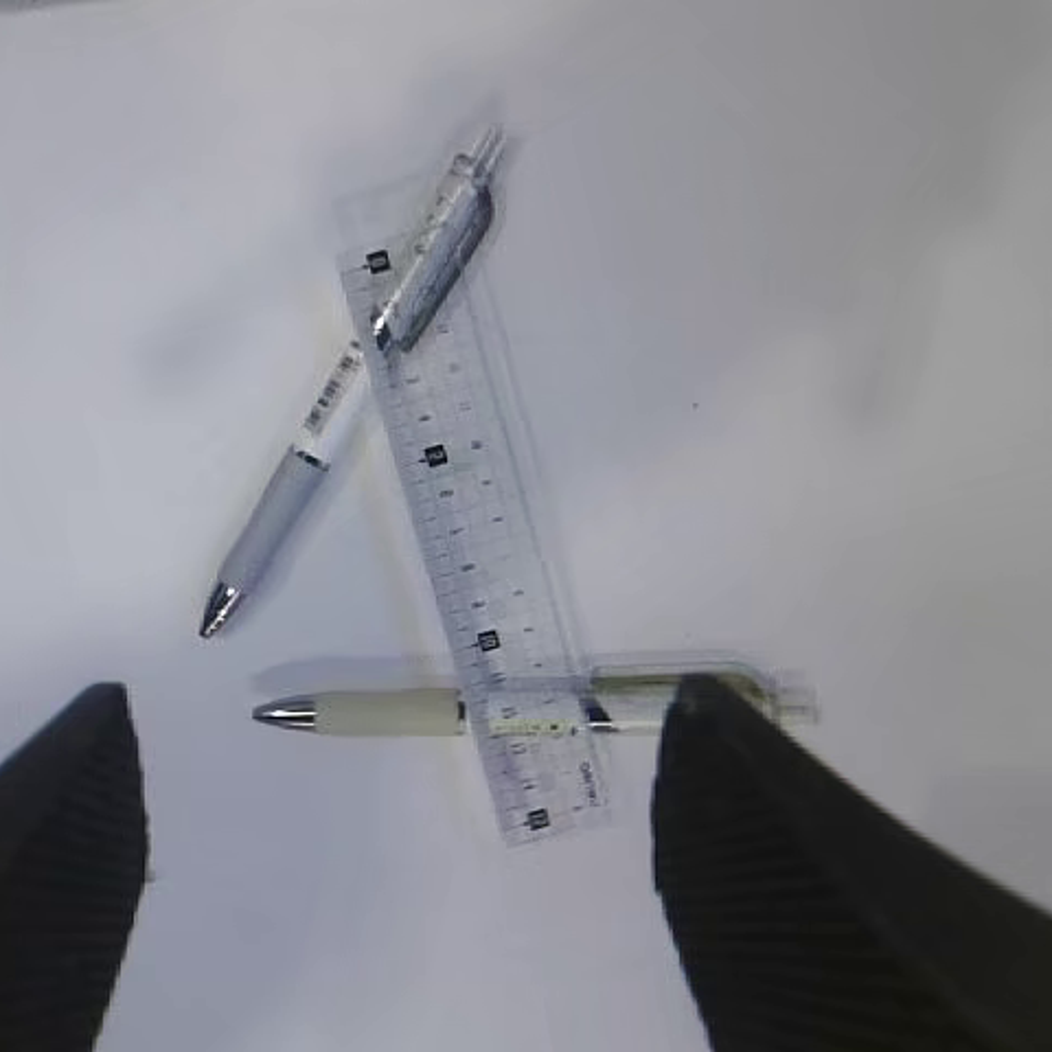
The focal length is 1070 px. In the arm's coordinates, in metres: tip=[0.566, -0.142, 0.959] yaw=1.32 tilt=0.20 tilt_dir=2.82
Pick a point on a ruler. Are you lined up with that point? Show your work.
Ruler: pixel (437, 389)
Where the gripper would land: (373, 442)
Offset right in the picture ≈ 0.016 m
Offset up in the picture ≈ 0.015 m
Picture right, in the arm's axes = (cos(yaw), sin(yaw)) = (cos(1.32), sin(1.32)) = (0.248, 0.969)
Picture up, in the arm's axes = (-sin(yaw), cos(yaw)) = (-0.969, 0.248)
Move = offset right × picture right + offset up × picture up = 0.016 × (0.248, 0.969) + 0.015 × (-0.969, 0.248) = (-0.011, 0.019) m
Goal = tip + move = (0.566, -0.142) + (-0.011, 0.019) = (0.555, -0.123) m
Length of the move = √((-0.011)² + 0.019²) = 0.022 m
Lined up (within 0.02 m)? 0.022 ≥ 0.02, so no
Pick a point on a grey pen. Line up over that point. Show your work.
Grey pen: pixel (452, 229)
Where the gripper would land: (373, 442)
Offset right in the picture ≈ 0.020 m
Offset up in the picture ≈ 0.055 m
Picture right, in the arm's axes = (cos(yaw), sin(yaw)) = (cos(1.32), sin(1.32)) = (0.248, 0.969)
Picture up, in the arm's axes = (-sin(yaw), cos(yaw)) = (-0.969, 0.248)
Move = offset right × picture right + offset up × picture up = 0.020 × (0.248, 0.969) + 0.055 × (-0.969, 0.248) = (-0.048, 0.033) m
Goal = tip + move = (0.566, -0.142) + (-0.048, 0.033) = (0.518, -0.109) m
Length of the move = √((-0.048)² + 0.033²) = 0.058 m
Lined up to begin with (within 0.02 m)? 0.058 ≥ 0.02, so no
